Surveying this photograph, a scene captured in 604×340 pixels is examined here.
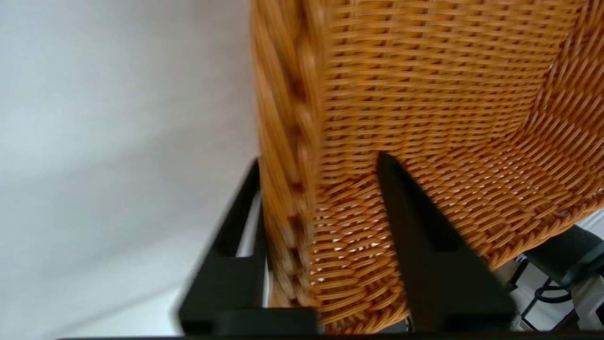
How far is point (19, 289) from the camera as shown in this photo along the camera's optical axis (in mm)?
163

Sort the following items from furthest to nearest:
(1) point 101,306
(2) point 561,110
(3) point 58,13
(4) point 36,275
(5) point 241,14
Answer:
1. (2) point 561,110
2. (1) point 101,306
3. (4) point 36,275
4. (5) point 241,14
5. (3) point 58,13

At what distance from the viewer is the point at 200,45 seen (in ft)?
0.46

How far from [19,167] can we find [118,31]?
2.98 inches

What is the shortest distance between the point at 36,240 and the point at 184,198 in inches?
2.90

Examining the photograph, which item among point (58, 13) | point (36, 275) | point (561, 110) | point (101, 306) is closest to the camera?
point (58, 13)

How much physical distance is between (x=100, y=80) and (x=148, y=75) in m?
0.02

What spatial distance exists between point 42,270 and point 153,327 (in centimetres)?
9.5

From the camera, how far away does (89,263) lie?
0.577 feet

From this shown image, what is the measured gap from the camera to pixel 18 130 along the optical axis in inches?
4.99

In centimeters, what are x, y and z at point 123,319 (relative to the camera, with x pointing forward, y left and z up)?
(21.1, 12.8, -10.2)

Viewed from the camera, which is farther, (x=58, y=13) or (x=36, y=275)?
(x=36, y=275)

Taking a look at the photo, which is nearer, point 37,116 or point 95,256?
point 37,116

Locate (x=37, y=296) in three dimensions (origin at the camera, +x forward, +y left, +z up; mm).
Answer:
(172, 153, -69)

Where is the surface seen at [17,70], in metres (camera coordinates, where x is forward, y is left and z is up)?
(0.117, 0.112, 0.040)

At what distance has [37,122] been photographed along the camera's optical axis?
12.8cm

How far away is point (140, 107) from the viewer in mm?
144

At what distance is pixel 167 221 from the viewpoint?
18.5cm

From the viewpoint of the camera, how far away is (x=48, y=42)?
11.6 centimetres

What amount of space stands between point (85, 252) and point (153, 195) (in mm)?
50

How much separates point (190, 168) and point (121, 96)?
52mm

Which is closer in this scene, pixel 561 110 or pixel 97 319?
pixel 97 319

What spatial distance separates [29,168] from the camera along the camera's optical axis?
0.446ft
